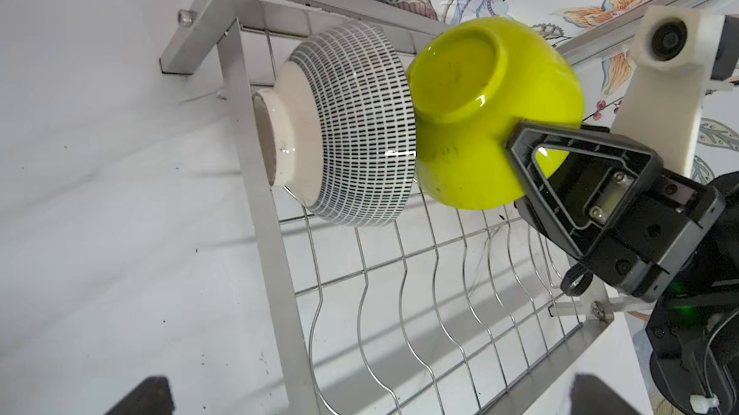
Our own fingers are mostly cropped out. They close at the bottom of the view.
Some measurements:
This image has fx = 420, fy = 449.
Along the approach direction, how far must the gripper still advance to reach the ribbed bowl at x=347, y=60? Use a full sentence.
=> Looking down the gripper's axis, the fingertips are behind the ribbed bowl at x=347, y=60 by 5.5 inches.
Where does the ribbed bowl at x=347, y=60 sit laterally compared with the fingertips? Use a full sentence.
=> The left/right gap between the gripper fingers and the ribbed bowl at x=347, y=60 measures 0.4 inches to the left.
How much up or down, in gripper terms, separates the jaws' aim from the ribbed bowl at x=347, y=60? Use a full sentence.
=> To line the gripper up with the ribbed bowl at x=347, y=60 in its own frame, it must move 1.6 inches up.
